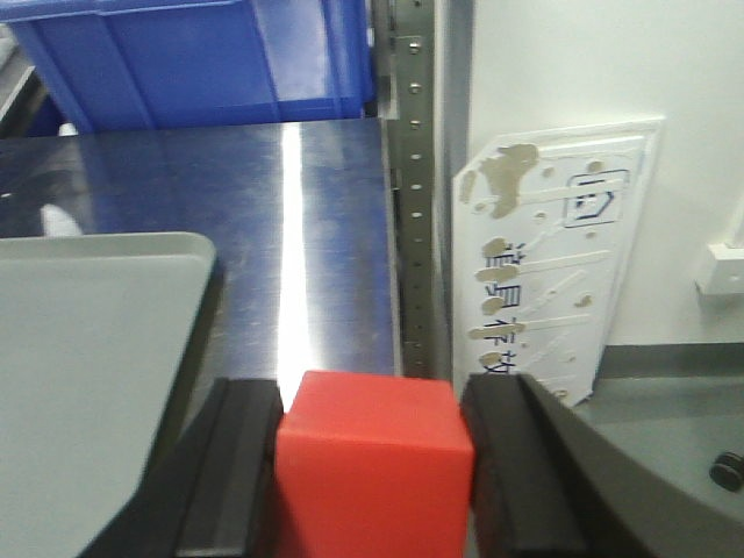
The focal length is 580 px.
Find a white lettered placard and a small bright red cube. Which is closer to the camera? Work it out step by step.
White lettered placard: pixel (557, 257), depth: about 96.0 cm
Small bright red cube: pixel (373, 464), depth: about 9.6 cm
Depths: 9.6 < 96.0
Answer: small bright red cube
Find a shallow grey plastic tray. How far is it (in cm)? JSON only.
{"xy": [93, 349], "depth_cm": 36.8}
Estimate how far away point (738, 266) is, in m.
0.98
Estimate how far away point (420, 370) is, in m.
1.06
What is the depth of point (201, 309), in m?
0.40
